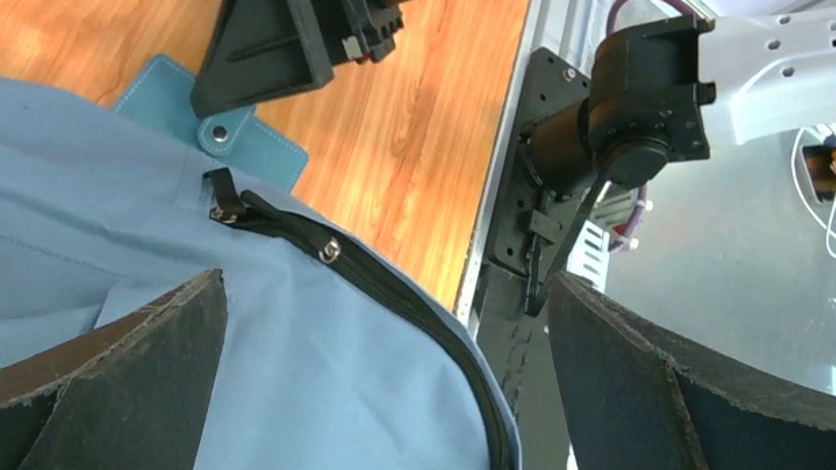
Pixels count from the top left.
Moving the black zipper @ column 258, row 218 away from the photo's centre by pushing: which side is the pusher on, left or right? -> right
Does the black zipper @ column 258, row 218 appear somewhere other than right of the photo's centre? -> yes
